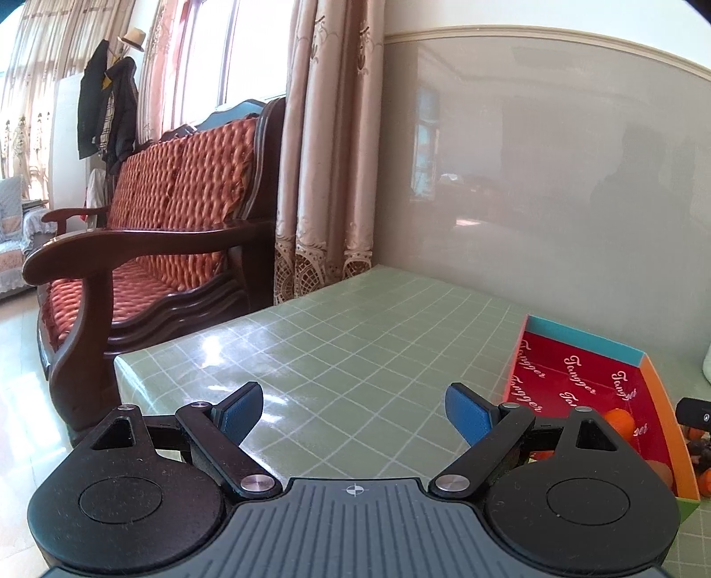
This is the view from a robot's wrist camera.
Relative to the camera, pixel (312, 395) sits at a depth of 0.285 m.
Pixel (243, 149) lies at roughly 0.737 m from the camera.
The range from the camera to pixel (201, 312) is 0.696 m.
The picture puts pixel (241, 66) at a depth of 1.037 m.
The depth of pixel (189, 145) is 0.940 m.
Pixel (422, 354) has a depth from the camera of 0.368 m.
Relative to the camera, pixel (529, 87) sits at a depth of 0.452 m.
Pixel (422, 354) and pixel (312, 395) are 0.143 m apart.
